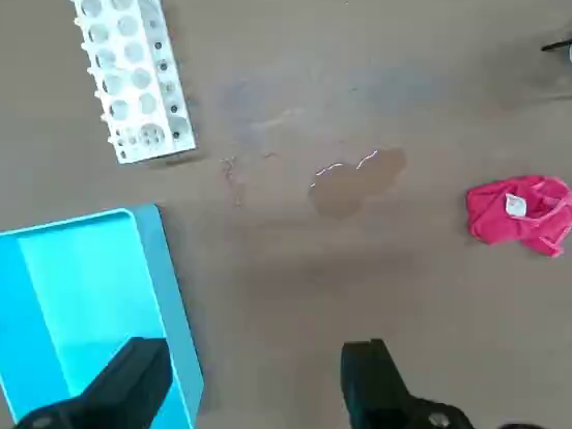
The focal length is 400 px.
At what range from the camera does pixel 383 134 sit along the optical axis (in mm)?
546

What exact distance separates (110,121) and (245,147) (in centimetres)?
17.5

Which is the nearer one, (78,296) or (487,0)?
(487,0)

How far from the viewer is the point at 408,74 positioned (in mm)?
530

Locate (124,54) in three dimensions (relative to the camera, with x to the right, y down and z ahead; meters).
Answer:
(-0.180, -0.179, 0.446)

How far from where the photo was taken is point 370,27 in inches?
20.51

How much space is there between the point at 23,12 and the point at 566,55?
71.7cm

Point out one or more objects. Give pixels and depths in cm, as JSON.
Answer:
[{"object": "white rack", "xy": [125, 70], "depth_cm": 44.8}, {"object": "spilled liquid", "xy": [353, 179], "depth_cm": 55.9}, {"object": "magenta-red rag", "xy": [524, 211], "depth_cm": 51.2}, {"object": "light blue storage box", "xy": [173, 310], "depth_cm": 55.5}]

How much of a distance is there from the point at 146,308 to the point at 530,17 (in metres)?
0.663

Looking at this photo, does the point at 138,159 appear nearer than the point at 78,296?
Yes

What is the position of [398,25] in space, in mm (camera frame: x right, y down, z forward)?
(145, -244, 519)

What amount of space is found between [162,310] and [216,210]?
15.5 centimetres

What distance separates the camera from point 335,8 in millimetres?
518

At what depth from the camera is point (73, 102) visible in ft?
1.817

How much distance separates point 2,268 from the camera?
55.9 centimetres

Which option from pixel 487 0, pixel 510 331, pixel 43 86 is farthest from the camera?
pixel 510 331

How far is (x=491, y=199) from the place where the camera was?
0.537 metres

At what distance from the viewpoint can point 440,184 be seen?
0.555 metres
